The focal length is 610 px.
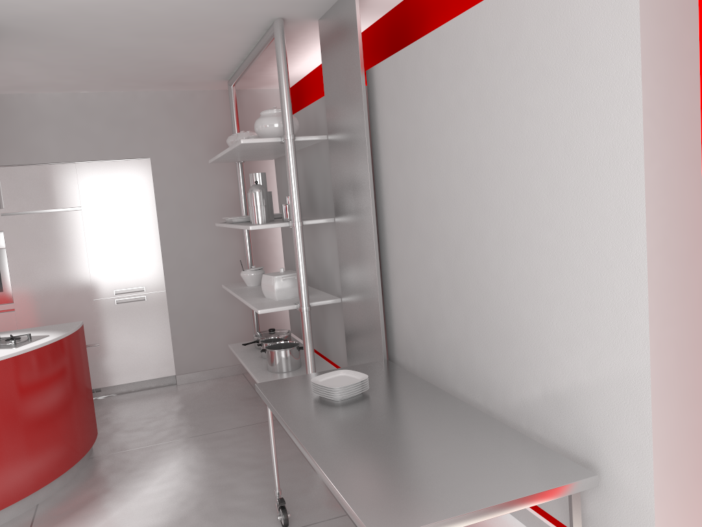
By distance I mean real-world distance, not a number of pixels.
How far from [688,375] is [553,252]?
517 millimetres

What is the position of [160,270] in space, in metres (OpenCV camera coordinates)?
(-1.69, 0.06, 5.38)

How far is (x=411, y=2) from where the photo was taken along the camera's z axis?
3.26m

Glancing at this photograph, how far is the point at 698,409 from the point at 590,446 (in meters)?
0.33

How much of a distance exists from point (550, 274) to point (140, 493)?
266 cm

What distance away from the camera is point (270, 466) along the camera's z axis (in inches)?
143

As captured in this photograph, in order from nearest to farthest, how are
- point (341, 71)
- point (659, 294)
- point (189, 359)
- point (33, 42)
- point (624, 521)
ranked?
point (659, 294), point (624, 521), point (341, 71), point (33, 42), point (189, 359)

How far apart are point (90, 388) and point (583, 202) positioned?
3.46 metres

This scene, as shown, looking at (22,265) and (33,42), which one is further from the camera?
(22,265)

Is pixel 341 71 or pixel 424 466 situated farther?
pixel 341 71

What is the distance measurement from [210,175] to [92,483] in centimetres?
282

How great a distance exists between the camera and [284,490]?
10.9 feet

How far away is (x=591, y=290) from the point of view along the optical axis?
1799mm

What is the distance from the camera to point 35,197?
16.4 feet

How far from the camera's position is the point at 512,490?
5.73 feet

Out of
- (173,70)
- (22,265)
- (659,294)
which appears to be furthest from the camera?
(22,265)

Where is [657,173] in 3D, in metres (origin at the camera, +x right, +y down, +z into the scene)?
(0.80, -0.23, 1.58)

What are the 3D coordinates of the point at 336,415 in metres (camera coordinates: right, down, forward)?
(-0.06, 0.62, 2.46)

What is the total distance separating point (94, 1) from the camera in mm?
2965

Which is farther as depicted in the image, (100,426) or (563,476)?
(100,426)

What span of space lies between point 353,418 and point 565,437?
81cm

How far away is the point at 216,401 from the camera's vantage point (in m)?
4.95

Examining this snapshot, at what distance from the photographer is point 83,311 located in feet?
17.0
